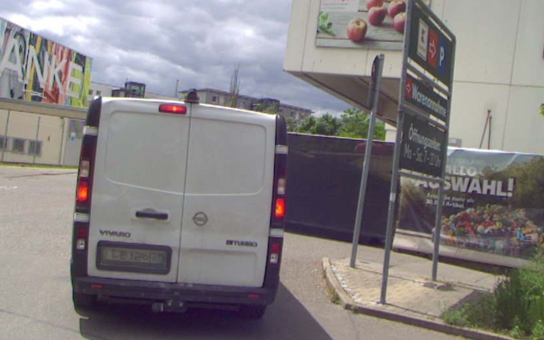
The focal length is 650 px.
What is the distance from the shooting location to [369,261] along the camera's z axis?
36.0 ft

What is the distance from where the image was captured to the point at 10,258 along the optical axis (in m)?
7.99

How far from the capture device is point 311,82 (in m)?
23.6

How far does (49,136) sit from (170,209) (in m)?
36.7

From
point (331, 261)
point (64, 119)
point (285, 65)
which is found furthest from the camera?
point (64, 119)

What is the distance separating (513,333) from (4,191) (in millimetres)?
12483

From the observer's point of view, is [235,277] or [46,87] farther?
[46,87]

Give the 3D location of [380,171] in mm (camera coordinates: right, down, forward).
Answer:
(2073, 40, 12595)

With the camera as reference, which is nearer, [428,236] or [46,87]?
[428,236]

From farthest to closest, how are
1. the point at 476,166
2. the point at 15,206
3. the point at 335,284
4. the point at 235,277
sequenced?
the point at 15,206 → the point at 476,166 → the point at 335,284 → the point at 235,277

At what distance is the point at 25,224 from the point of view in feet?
35.4

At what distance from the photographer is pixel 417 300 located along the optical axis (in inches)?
300

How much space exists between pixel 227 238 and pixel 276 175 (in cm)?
66

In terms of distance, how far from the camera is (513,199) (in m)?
11.5

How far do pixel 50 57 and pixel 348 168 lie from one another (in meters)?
50.1

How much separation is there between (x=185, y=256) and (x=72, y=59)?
196ft

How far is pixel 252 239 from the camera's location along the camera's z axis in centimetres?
552

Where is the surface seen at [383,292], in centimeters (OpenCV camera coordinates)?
(132, 140, 777)

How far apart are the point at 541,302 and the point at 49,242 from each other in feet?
21.8

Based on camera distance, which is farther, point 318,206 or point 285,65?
point 285,65

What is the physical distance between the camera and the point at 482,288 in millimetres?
8980

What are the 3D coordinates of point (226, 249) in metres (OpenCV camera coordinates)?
(-0.39, 0.64, 5.47)

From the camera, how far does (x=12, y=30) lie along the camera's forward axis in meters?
51.1
